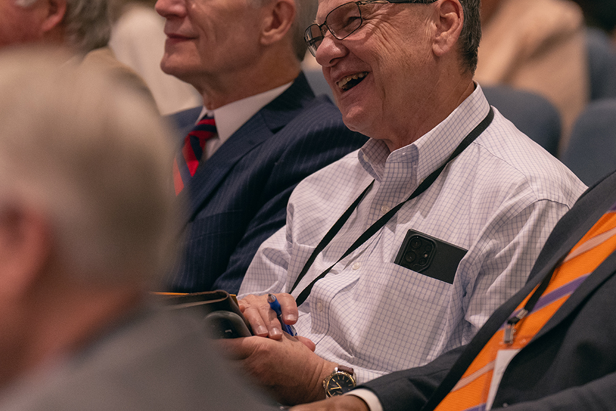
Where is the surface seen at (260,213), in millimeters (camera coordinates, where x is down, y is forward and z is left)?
(16, 5137, 101)

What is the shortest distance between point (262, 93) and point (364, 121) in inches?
37.2

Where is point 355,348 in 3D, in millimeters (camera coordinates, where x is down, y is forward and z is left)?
(262, 4385, -86)

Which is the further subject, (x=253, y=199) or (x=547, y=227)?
(x=253, y=199)

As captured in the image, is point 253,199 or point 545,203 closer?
point 545,203

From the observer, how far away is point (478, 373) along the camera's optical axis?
3.94 meters

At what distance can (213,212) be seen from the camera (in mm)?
5144

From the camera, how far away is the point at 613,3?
11261 millimetres

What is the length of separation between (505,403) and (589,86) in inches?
174

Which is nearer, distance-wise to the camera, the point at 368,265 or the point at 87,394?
the point at 87,394

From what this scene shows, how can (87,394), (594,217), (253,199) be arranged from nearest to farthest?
(87,394)
(594,217)
(253,199)

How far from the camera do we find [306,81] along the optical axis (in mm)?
5651

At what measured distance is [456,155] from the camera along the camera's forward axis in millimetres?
4512

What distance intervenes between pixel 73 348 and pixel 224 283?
3020mm

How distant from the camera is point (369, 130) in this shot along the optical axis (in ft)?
15.4

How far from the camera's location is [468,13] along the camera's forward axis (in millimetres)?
4704

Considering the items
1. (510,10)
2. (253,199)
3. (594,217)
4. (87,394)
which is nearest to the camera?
(87,394)

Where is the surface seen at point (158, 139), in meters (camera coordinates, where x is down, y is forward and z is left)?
(-0.06, 2.08, 0.13)

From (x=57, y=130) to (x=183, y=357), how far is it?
219mm

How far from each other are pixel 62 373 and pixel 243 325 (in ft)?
7.13

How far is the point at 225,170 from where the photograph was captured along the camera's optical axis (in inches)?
207

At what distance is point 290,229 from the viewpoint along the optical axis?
4.87 m

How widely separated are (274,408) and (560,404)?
51cm
